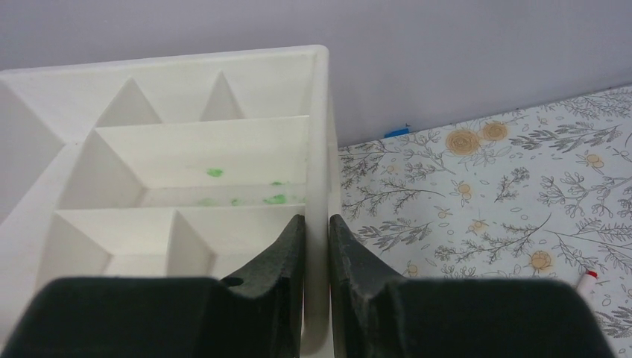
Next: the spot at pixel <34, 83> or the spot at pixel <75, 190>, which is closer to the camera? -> the spot at pixel <75, 190>
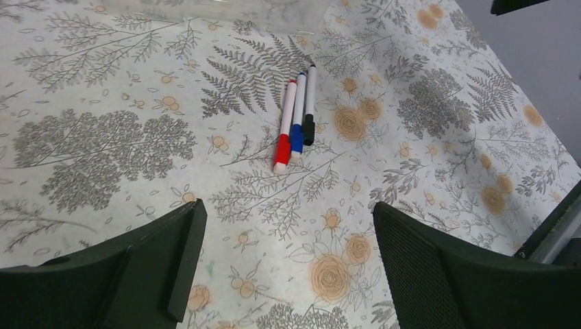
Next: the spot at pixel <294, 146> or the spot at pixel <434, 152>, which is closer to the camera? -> the spot at pixel <294, 146>
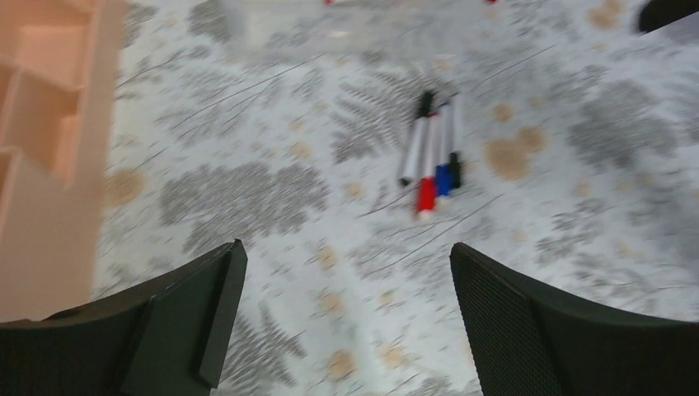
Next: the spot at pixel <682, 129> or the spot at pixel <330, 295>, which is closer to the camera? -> the spot at pixel <330, 295>
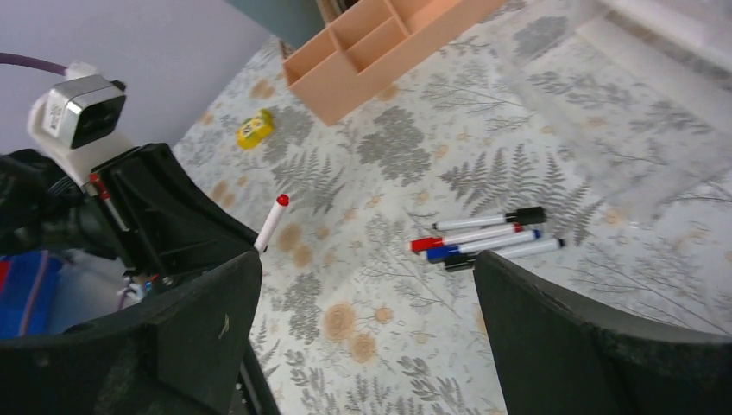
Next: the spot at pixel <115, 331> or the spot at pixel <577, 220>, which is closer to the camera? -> the spot at pixel <115, 331>
